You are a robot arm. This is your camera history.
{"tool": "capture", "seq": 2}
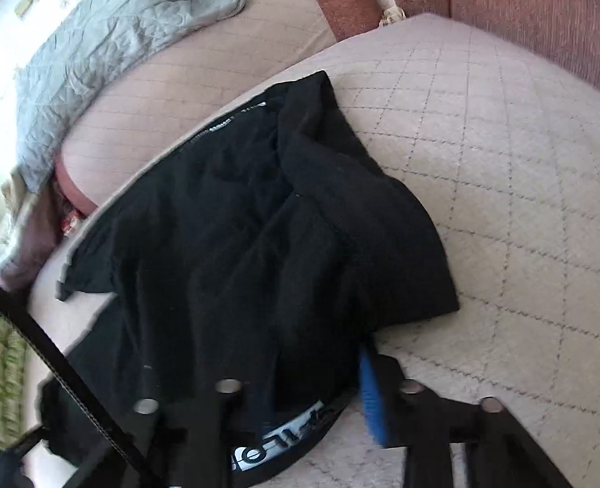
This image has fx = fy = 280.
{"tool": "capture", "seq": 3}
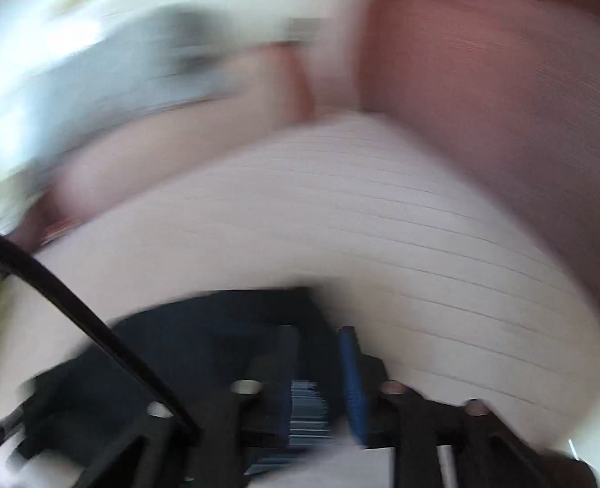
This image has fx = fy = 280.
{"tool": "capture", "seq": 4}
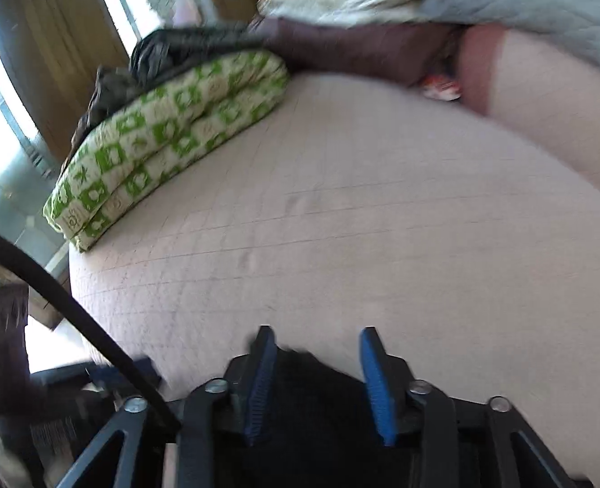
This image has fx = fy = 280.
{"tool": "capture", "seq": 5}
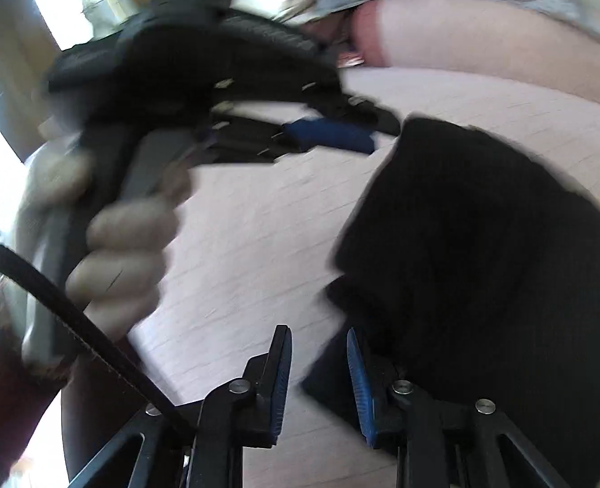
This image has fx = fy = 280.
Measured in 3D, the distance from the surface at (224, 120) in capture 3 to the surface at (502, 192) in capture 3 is 53.6 cm.
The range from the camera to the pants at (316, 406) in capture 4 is 16.5 cm.
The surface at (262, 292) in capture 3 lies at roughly 25.4 cm from the camera.
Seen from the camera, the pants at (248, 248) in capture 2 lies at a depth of 17.7 cm.
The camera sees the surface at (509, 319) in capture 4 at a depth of 16.8 cm.
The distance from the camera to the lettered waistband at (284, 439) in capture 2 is 9.7 cm.
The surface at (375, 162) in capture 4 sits 31.4 cm from the camera.
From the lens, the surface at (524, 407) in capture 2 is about 6.0 cm away.
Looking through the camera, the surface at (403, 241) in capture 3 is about 27.3 cm away.
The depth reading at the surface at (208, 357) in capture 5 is 18.4 cm.
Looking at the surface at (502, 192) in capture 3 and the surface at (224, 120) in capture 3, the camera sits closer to the surface at (502, 192) in capture 3.
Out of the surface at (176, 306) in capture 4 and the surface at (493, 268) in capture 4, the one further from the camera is the surface at (176, 306) in capture 4.
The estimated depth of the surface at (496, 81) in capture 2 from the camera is 15.2 cm.
